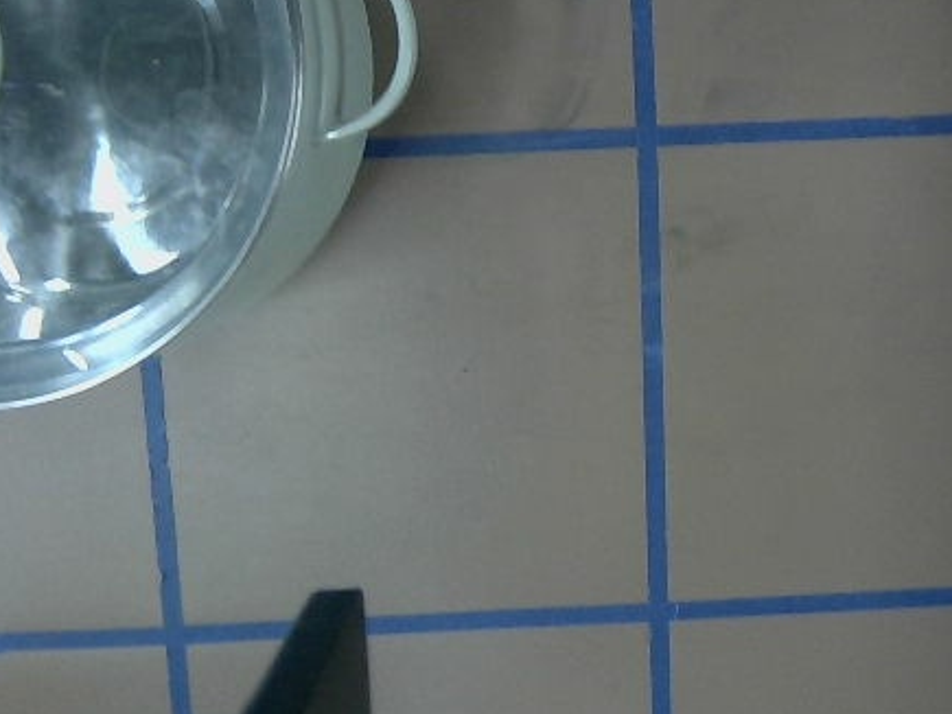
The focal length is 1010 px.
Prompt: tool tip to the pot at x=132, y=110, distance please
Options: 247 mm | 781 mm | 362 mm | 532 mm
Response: 362 mm

